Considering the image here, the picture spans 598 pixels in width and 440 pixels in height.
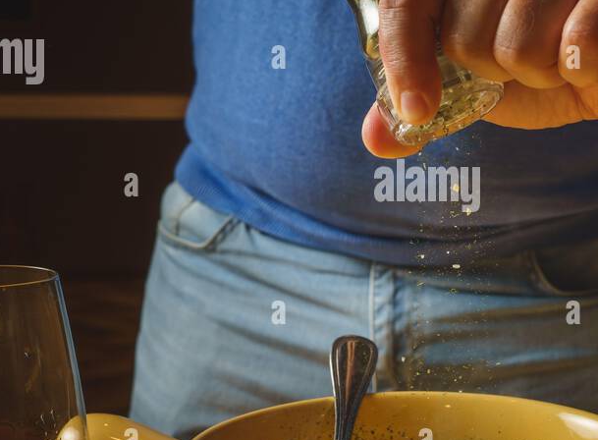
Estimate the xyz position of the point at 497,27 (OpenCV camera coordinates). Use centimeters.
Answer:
(10, -10, 58)

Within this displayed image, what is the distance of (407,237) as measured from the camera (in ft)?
3.27

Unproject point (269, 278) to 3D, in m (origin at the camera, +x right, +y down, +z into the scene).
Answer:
(-0.03, 0.05, 1.06)

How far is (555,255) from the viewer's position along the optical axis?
1000 millimetres

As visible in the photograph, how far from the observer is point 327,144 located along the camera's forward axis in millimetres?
996

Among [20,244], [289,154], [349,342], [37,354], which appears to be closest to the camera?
[37,354]

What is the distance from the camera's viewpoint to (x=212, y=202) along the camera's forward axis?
1.10 meters

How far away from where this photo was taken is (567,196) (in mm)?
987

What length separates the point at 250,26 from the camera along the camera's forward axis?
3.48ft

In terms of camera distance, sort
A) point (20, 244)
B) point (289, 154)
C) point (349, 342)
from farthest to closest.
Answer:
point (20, 244), point (289, 154), point (349, 342)

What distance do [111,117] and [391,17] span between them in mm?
2834

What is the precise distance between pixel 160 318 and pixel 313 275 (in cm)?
22

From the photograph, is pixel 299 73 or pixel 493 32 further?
pixel 299 73

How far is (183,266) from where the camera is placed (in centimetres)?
114

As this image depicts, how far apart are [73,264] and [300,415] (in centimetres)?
513

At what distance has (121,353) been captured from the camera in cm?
399

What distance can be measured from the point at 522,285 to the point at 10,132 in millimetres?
4869

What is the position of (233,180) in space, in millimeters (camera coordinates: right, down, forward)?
(-60, -37, 1092)

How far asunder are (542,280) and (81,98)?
2.55 m

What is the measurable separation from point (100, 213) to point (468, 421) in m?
5.14

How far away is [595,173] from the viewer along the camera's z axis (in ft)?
3.29

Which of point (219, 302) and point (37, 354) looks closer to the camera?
point (37, 354)

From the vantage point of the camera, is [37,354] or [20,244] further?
[20,244]
